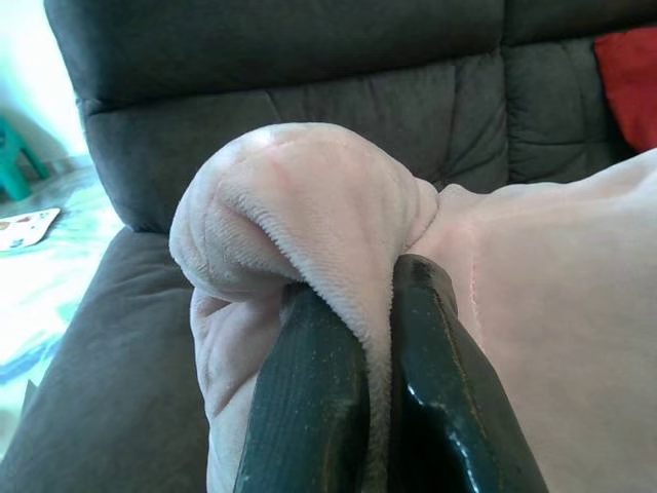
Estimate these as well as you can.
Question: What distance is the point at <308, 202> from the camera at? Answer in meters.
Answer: The camera is 0.068 m from the point at <308, 202>.

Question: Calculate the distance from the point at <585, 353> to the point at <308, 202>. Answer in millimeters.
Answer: I'd say 74 mm.

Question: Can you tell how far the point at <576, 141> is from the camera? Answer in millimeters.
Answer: The point at <576, 141> sits about 769 mm away.

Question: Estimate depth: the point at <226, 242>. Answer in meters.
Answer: 0.075 m or so.

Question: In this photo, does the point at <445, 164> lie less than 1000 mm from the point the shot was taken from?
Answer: yes

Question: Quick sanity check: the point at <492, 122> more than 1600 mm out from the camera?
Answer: no

